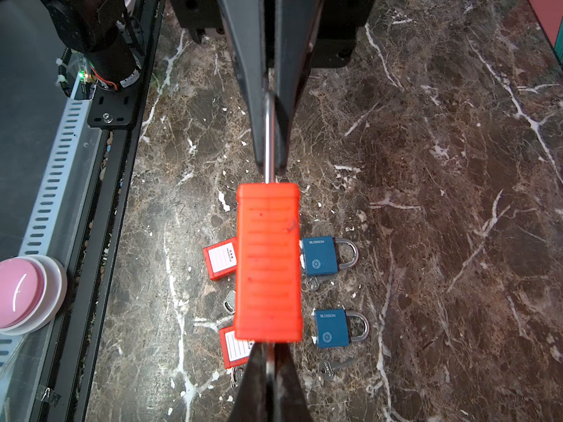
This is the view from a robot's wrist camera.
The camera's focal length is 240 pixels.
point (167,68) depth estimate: 40.8cm
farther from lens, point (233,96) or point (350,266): point (233,96)
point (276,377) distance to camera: 6.9cm
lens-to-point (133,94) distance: 37.5cm
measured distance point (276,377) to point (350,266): 24.9cm
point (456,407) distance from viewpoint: 26.8cm
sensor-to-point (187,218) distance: 32.1cm
